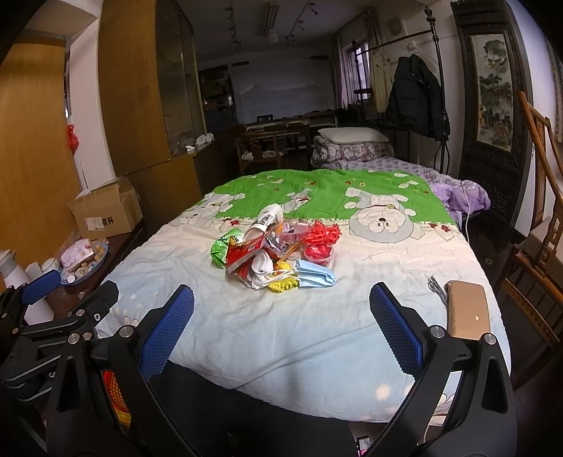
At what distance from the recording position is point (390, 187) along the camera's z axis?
68.7cm

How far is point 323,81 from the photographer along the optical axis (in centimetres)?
337.5

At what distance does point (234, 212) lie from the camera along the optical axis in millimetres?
657

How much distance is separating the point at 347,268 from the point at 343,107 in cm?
375.2

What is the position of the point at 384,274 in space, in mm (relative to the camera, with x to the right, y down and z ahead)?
(183, 89, 356)

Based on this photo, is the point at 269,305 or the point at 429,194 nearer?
the point at 269,305

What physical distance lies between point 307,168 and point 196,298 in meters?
2.376

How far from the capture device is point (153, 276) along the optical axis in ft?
1.389

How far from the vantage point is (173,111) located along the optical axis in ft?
3.475

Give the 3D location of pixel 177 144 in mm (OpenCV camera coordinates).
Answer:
(-626, -477, 1117)

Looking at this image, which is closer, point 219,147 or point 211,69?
point 219,147

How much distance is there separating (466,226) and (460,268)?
90.6cm

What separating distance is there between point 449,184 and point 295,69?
11.437 feet

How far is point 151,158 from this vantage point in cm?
98.4

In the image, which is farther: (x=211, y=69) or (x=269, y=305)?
(x=211, y=69)

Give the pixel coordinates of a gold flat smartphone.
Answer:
(468,312)

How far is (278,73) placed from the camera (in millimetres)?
3272

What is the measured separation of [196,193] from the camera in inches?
44.24
